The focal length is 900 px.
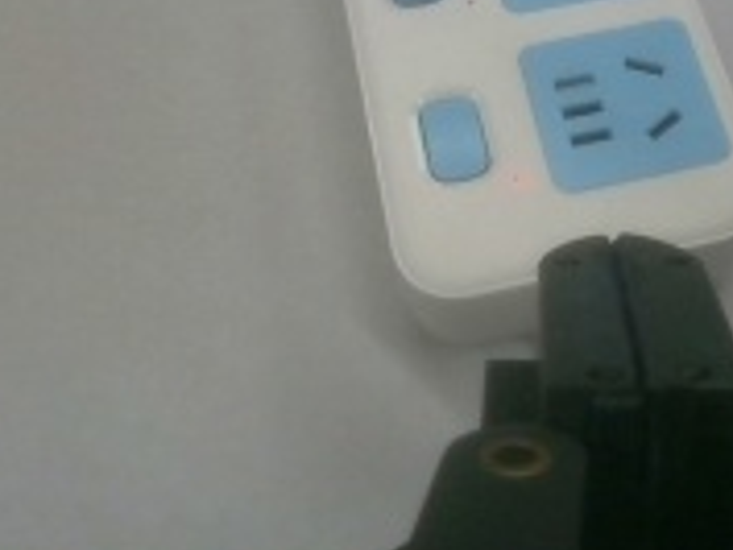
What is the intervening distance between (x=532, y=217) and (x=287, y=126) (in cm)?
7.3

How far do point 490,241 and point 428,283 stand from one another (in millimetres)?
13

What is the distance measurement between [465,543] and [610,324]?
3.5 centimetres

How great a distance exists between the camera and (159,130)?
21.6cm

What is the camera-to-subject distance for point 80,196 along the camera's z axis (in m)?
0.213

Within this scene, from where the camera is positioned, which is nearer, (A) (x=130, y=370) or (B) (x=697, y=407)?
(B) (x=697, y=407)

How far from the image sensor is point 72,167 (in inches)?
8.51

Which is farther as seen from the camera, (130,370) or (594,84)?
(130,370)

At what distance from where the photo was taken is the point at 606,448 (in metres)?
0.079

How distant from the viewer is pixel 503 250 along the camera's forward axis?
0.160 meters

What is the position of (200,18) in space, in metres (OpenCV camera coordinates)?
(-0.039, -0.063, 0.227)

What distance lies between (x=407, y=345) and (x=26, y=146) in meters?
0.101

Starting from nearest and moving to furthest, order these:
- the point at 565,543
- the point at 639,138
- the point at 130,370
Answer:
the point at 565,543 → the point at 639,138 → the point at 130,370

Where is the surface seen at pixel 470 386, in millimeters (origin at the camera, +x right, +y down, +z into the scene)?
(21, 22, 180)

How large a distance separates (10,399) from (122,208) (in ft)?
0.148

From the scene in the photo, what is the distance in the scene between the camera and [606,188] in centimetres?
16.0

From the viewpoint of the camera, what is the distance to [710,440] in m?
0.077

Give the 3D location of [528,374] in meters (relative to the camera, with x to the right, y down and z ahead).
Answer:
(0.016, 0.010, 0.090)

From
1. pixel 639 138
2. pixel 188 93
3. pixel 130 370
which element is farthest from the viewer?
pixel 188 93

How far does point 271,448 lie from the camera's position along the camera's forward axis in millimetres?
183

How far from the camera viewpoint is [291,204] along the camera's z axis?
20.3cm

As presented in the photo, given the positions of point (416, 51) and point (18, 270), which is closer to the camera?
point (416, 51)
